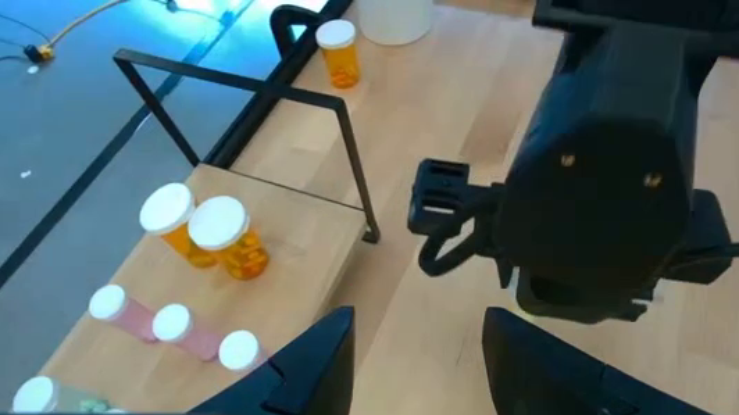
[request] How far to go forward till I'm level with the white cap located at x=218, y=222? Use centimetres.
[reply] 23.4 cm
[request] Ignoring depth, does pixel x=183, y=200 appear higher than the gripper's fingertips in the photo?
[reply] yes
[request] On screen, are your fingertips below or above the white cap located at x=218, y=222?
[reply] below
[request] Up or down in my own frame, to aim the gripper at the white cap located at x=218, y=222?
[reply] down
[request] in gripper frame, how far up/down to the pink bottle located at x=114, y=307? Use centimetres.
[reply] down: 9.1 cm
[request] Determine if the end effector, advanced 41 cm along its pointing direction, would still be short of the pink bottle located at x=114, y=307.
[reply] no
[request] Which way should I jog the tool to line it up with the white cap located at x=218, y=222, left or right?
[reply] left
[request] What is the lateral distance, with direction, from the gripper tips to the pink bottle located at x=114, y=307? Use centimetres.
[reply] left: 20.2 cm
